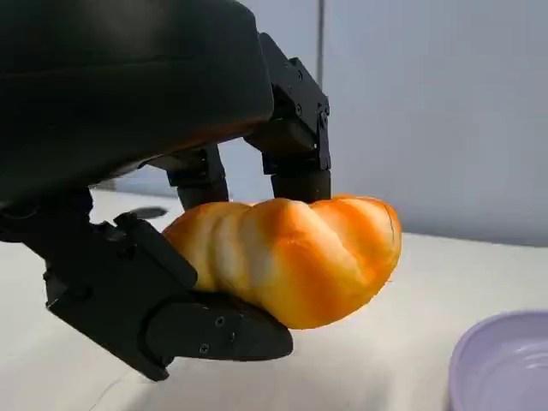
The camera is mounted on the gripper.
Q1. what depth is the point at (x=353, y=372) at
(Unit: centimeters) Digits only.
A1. 21.2

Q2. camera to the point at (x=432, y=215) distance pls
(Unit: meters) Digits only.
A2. 0.444

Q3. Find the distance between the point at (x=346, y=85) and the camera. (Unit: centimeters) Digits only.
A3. 42.7

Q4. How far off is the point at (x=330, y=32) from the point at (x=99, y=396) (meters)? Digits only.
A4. 0.430

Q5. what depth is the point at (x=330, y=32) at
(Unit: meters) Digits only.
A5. 0.415

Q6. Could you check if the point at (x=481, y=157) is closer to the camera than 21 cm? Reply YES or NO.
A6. NO.

